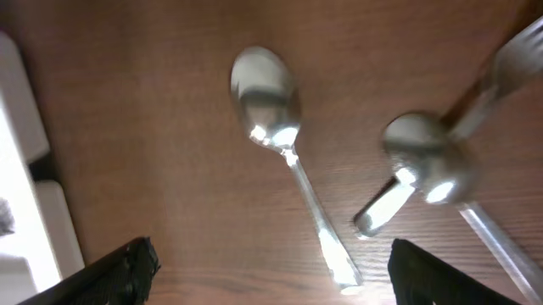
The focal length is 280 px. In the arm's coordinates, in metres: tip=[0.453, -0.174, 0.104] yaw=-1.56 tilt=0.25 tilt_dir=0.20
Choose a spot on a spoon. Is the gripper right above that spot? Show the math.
Spoon: pixel (263, 87)
Where the gripper would land: (276, 174)
Error right in the image: about -0.009 m
Error up in the image: about 0.060 m
Image right, in the arm's axes = (cos(yaw), sin(yaw)) = (cos(-1.56), sin(-1.56)) = (0.011, -1.000)
Image up, in the arm's axes = (-sin(yaw), cos(yaw)) = (1.000, 0.011)
Move = error right * image right + error up * image up = -0.009 * (0.011, -1.000) + 0.060 * (1.000, 0.011) = (0.060, 0.010) m
New position = tip + move = (0.453, -0.174) + (0.060, 0.010) = (0.513, -0.164) m
Length of the move = sqrt(0.060^2 + 0.010^2) = 0.061 m
Lined up (within 0.02 m)? 0.061 >= 0.02, so no
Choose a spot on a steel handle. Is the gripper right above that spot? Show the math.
Steel handle: pixel (521, 267)
Where the gripper would land: (276, 174)
Error right in the image: about 0.176 m
Error up in the image: about -0.066 m
Image right, in the arm's axes = (cos(yaw), sin(yaw)) = (cos(-1.56), sin(-1.56)) = (0.011, -1.000)
Image up, in the arm's axes = (-sin(yaw), cos(yaw)) = (1.000, 0.011)
Move = error right * image right + error up * image up = 0.176 * (0.011, -1.000) + (-0.066) * (1.000, 0.011) = (-0.064, -0.177) m
New position = tip + move = (0.453, -0.174) + (-0.064, -0.177) = (0.389, -0.351) m
Length of the move = sqrt((-0.064)^2 + (-0.177)^2) = 0.188 m
Lined up (within 0.02 m)? 0.188 >= 0.02, so no
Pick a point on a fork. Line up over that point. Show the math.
Fork: pixel (515, 68)
Where the gripper would land: (276, 174)
Error right in the image: about 0.147 m
Error up in the image: about 0.072 m
Image right, in the arm's axes = (cos(yaw), sin(yaw)) = (cos(-1.56), sin(-1.56)) = (0.011, -1.000)
Image up, in the arm's axes = (-sin(yaw), cos(yaw)) = (1.000, 0.011)
Move = error right * image right + error up * image up = 0.147 * (0.011, -1.000) + 0.072 * (1.000, 0.011) = (0.074, -0.146) m
New position = tip + move = (0.453, -0.174) + (0.074, -0.146) = (0.527, -0.320) m
Length of the move = sqrt(0.074^2 + (-0.146)^2) = 0.164 m
Lined up before the move (within 0.02 m)? 0.164 >= 0.02, so no
